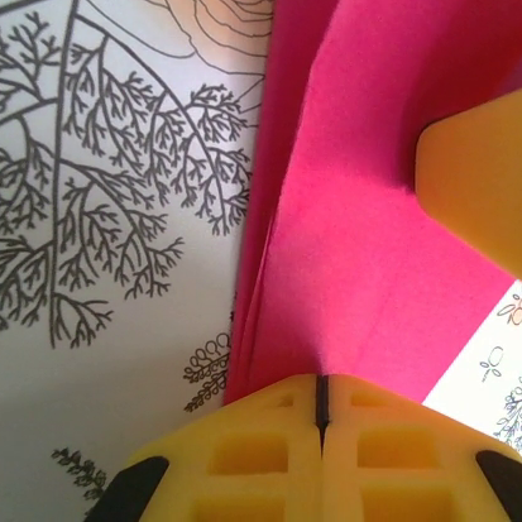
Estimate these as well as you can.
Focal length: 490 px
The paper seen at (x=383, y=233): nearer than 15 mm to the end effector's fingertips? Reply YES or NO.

NO

